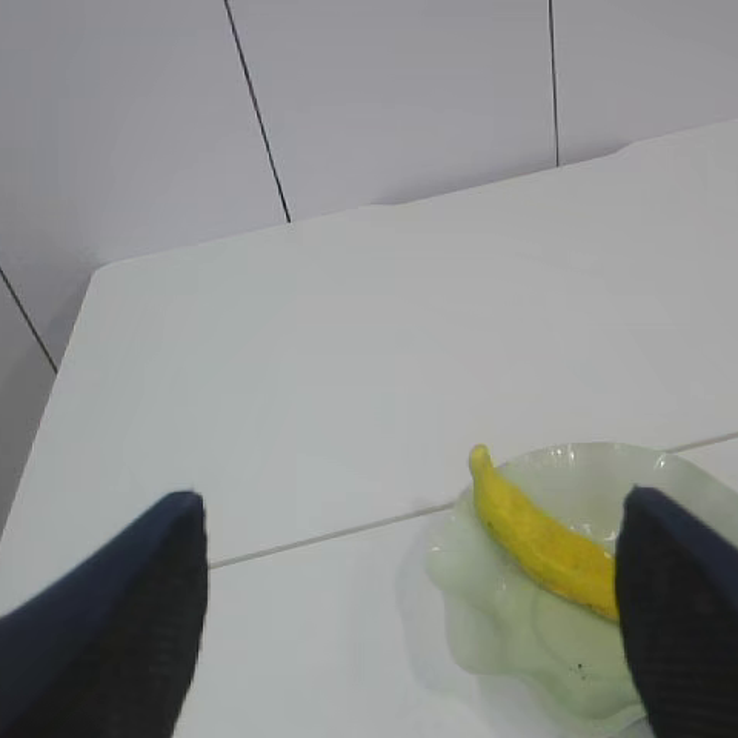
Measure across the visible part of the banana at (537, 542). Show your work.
Physical span ≈ 3.8 cm
Endpoints: (520, 563), (556, 522)
Apparent span = √((556 - 520)² + (563 - 522)²) = 55 px
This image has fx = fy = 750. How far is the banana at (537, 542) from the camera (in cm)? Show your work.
Depth = focal length · physical span / apparent span = 750 · 3.8 / 55 = 51.8 cm
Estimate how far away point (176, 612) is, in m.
0.10
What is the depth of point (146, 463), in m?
0.72
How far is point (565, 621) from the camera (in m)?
0.50
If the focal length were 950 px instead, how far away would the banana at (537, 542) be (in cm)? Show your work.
Depth = focal length · physical span / apparent span = 950 · 3.8 / 55 = 65.6 cm
